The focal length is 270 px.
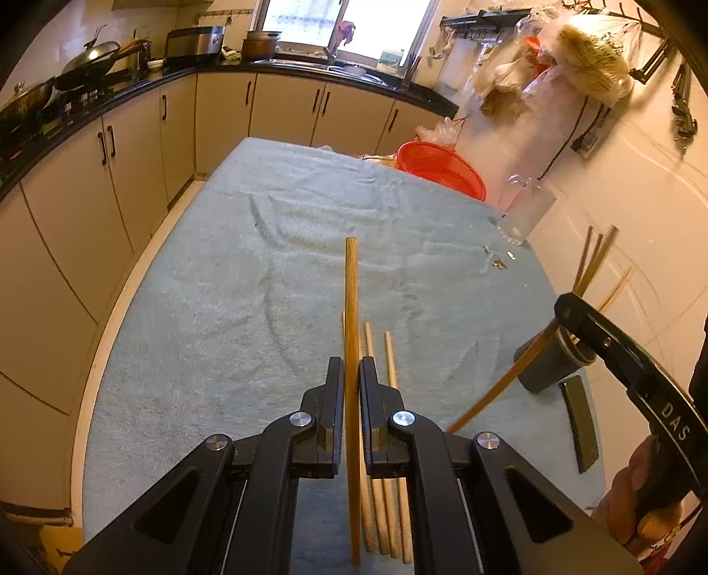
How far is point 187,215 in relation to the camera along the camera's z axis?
0.31 meters

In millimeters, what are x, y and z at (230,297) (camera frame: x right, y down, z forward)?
(-124, 3, 261)

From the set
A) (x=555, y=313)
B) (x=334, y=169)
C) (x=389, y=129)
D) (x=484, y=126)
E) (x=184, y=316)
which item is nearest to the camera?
(x=555, y=313)

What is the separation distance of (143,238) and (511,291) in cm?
144.9

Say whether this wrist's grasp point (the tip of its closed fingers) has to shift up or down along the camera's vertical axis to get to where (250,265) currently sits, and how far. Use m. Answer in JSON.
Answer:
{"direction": "up", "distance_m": 0.068}

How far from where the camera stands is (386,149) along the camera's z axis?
138.8 cm

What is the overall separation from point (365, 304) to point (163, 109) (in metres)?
1.31

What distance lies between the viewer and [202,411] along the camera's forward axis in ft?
0.61

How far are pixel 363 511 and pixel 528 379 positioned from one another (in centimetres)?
26.4

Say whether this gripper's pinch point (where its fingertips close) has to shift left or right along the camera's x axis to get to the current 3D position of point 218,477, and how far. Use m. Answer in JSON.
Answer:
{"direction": "left", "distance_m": 0.034}

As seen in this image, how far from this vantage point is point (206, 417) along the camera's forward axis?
0.18 metres

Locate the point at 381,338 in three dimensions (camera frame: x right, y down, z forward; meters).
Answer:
(0.032, 0.047, 0.286)

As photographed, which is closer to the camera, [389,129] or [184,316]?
[184,316]

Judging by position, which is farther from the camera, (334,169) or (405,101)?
(405,101)

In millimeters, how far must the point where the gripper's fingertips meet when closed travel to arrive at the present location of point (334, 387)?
35

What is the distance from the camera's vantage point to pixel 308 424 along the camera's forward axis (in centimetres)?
7.5

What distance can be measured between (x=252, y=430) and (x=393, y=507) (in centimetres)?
13.6

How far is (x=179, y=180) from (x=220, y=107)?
0.48 meters

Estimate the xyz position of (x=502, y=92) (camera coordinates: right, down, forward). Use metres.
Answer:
(0.572, -0.768, 0.696)

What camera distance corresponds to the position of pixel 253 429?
0.635 feet

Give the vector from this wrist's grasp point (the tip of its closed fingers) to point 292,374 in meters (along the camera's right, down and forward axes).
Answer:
(-0.053, 0.037, 0.104)

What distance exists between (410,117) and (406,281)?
4.270 ft

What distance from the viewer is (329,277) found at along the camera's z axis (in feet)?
1.04

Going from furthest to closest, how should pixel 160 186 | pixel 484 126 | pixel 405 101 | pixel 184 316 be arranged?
pixel 405 101, pixel 160 186, pixel 484 126, pixel 184 316

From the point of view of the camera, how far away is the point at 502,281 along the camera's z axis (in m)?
0.42

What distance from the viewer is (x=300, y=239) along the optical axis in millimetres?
340
